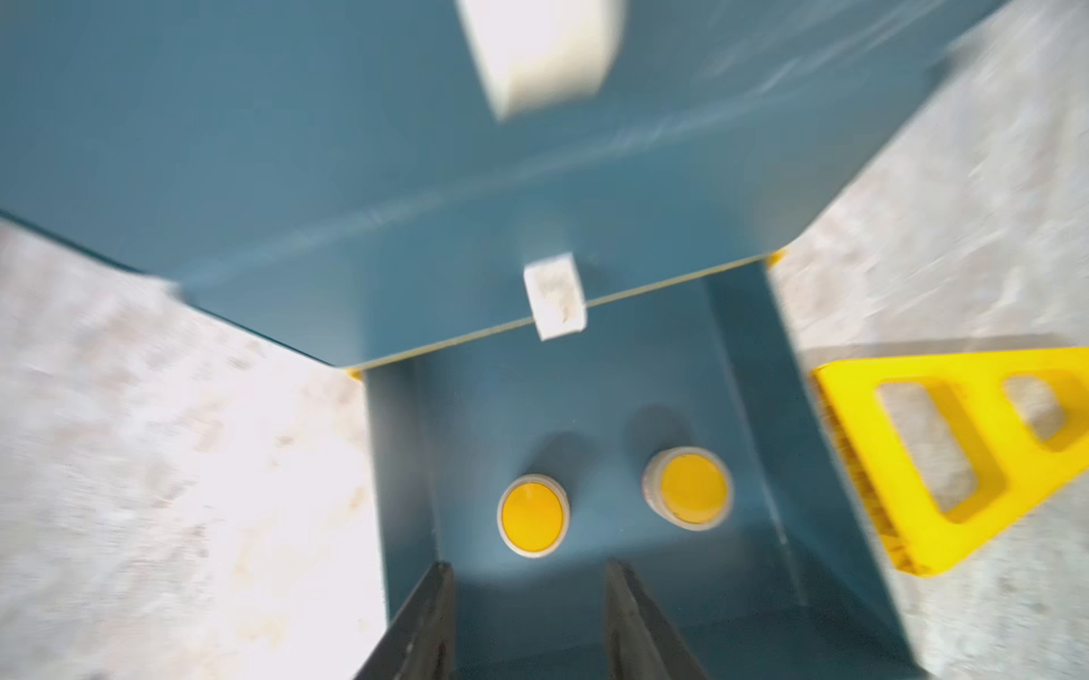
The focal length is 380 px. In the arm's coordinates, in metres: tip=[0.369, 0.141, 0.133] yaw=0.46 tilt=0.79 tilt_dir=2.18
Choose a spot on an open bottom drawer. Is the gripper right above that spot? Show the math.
Open bottom drawer: at (750, 378)
Spot straight below the gripper: (559, 538)
Gap right in the image ≈ 0.099 m
Gap up in the image ≈ 0.071 m
Image right, in the arm's axes = (cos(yaw), sin(yaw)) = (cos(0.46), sin(0.46)) = (0.896, 0.444)
Image up, in the arm's axes = (-sin(yaw), cos(yaw)) = (-0.444, 0.896)
Move = gap right · image right + gap up · image up = 0.099 · (0.896, 0.444) + 0.071 · (-0.444, 0.896) = (0.057, 0.108) m
Target = tip + move = (0.369, 0.141) + (0.057, 0.108) = (0.426, 0.249) m
Distance to move = √(0.057² + 0.108²) = 0.122 m
Lined up (within 0.02 m)? 0.122 ≥ 0.02, so no
